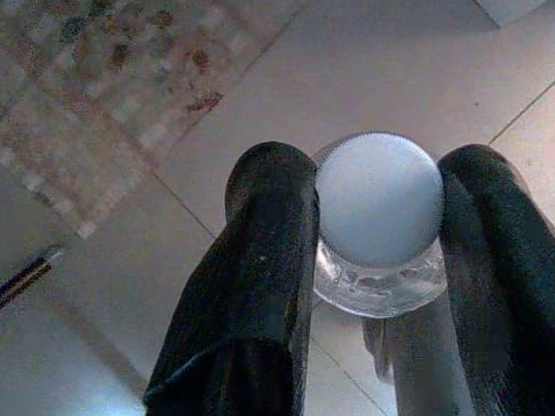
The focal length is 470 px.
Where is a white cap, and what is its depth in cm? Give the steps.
Pixel: (381, 219)
Edges: (380, 133), (380, 266)
Apparent span = 266 - 133 = 133 px
Actual span ≈ 2.8 cm
Distance from the camera = focal length · actual span / apparent span = 470 · 2.8 / 133 = 9.9 cm
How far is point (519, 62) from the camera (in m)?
0.65
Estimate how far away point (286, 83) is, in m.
0.66
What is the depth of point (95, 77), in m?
0.66
